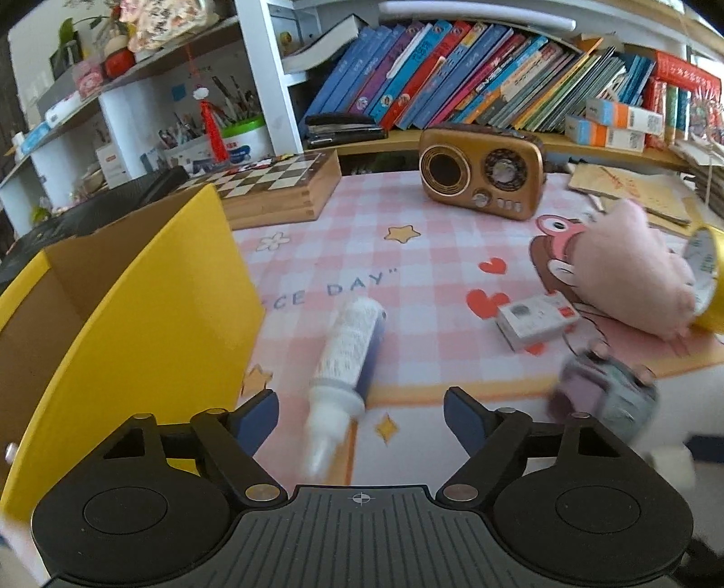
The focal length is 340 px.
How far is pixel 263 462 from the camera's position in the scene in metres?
0.18

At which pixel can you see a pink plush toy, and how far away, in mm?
[634, 271], 169 mm

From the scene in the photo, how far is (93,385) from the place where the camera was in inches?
3.81

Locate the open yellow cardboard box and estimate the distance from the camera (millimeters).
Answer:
(150, 311), 136 millimeters

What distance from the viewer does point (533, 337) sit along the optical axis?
0.661 feet

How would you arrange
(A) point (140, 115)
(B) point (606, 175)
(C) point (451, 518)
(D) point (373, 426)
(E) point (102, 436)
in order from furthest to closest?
(A) point (140, 115), (B) point (606, 175), (D) point (373, 426), (E) point (102, 436), (C) point (451, 518)

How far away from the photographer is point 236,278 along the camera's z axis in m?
0.22

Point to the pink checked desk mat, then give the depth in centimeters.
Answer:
[444, 271], 27.9 centimeters

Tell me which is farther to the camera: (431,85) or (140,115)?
(140,115)

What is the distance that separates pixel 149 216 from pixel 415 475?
256mm

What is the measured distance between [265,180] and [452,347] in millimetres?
313

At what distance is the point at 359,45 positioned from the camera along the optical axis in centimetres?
41.1

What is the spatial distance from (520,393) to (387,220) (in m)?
0.24

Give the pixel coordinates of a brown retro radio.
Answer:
(482, 174)

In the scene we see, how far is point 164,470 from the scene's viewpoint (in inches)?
2.40

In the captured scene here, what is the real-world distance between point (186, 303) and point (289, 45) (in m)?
0.60

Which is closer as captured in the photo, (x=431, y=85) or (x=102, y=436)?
(x=102, y=436)

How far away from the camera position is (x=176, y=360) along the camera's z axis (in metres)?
0.15

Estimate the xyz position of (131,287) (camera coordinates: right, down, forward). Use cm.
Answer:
(-10.3, -1.1, 12.5)

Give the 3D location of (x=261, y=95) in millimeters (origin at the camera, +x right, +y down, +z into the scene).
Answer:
(-149, -317, 404)

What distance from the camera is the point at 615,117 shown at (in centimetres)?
35.0
